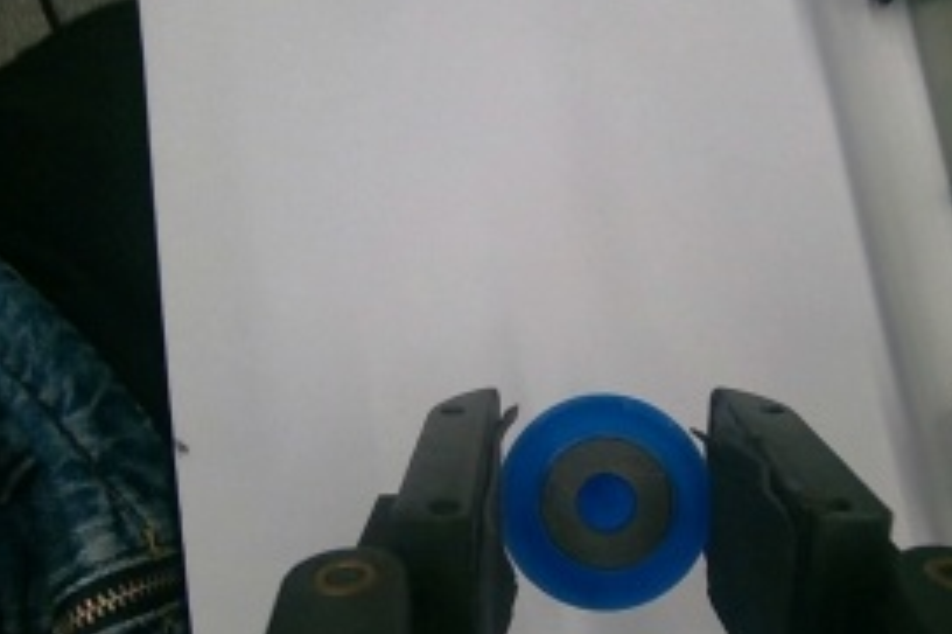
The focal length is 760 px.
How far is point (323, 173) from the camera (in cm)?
17.0
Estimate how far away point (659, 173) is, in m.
0.170
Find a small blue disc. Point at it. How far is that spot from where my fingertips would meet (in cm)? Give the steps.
Where the fingertips would meet: at (597, 447), depth ~ 11.2 cm
Small blue disc: at (603, 464), depth ~ 8.9 cm
Forward = object depth - fingertip depth = 8.9 - 11.2 = -2.3 cm
Right of the fingertips ~ -0.1 cm
Down from the fingertips ~ 0.1 cm
Total distance = sqrt(forward**2 + right**2 + down**2) = sqrt((-2.3)**2 + (-0.1)**2 + 0.1**2) = 2.3 cm
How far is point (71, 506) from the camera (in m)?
0.194
